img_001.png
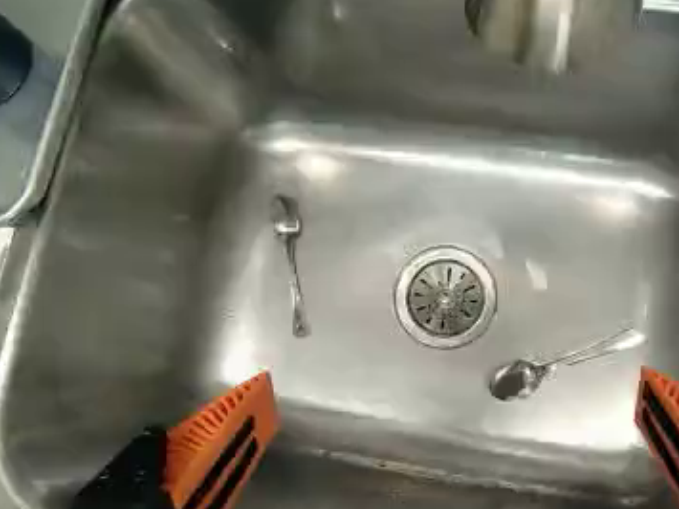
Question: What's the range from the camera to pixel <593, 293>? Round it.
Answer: Maybe 45 cm.

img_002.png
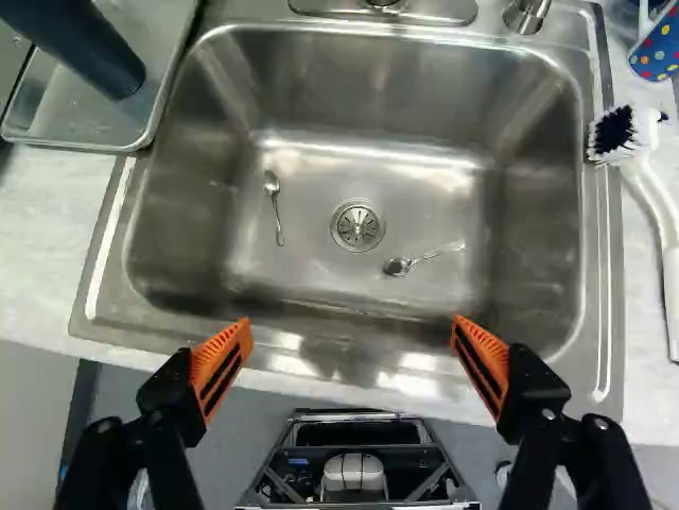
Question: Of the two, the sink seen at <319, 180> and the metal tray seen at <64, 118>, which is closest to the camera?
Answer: The metal tray.

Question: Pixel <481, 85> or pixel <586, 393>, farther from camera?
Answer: Pixel <481, 85>.

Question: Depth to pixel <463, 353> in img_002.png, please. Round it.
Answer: It's 16 cm away.

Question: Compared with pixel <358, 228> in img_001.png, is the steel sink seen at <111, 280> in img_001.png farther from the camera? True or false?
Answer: false

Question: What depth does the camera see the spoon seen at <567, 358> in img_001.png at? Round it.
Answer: It's roughly 44 cm from the lens.

